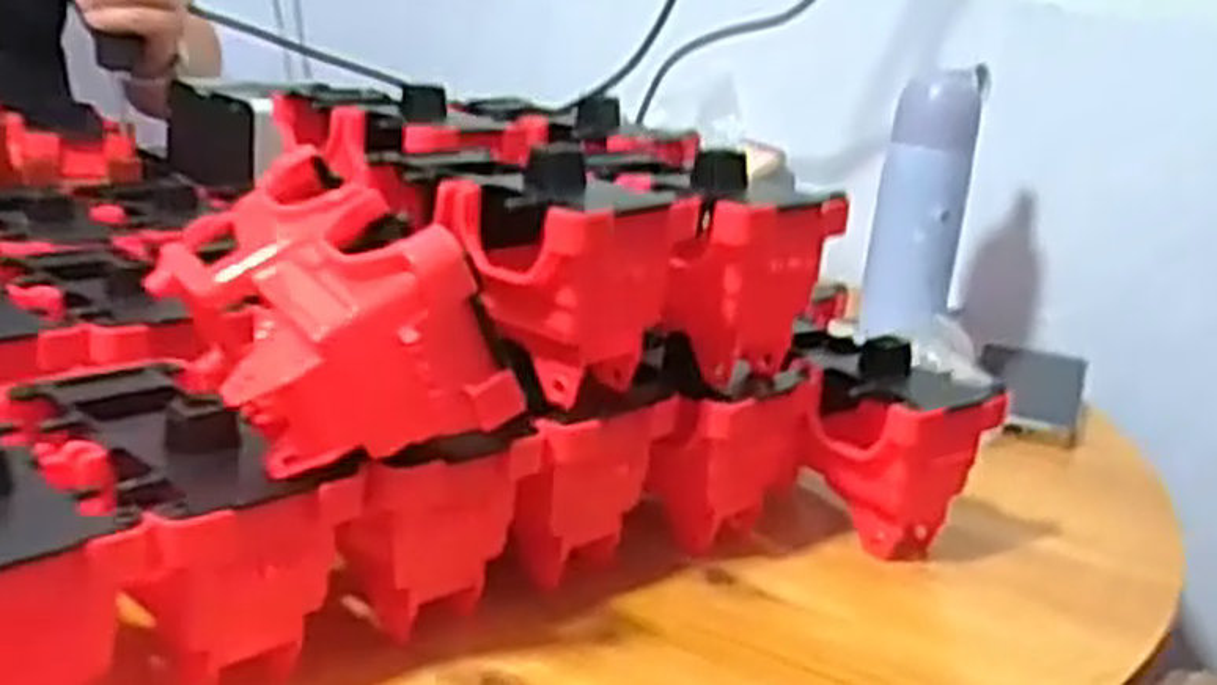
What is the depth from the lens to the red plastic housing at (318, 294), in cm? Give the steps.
Edge pixels: (289, 152), (425, 442)
Actual size across the line of sight ~ 12.2 cm
Size in pixels = sqrt((425 - 289)**2 + (442 - 152)**2) = 320 px
Focal length ~ 1230 px
Distance = focal length * actual size / size in pixels = 1230 * 12.2 / 320 = 46.9 cm
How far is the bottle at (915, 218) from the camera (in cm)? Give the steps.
Edge pixels: (946, 69), (899, 334)
Actual size across the line of sight ~ 20.2 cm
Size in pixels = sqrt((946 - 899)**2 + (334 - 69)**2) = 269 px
Distance = focal length * actual size / size in pixels = 1230 * 20.2 / 269 = 92.4 cm
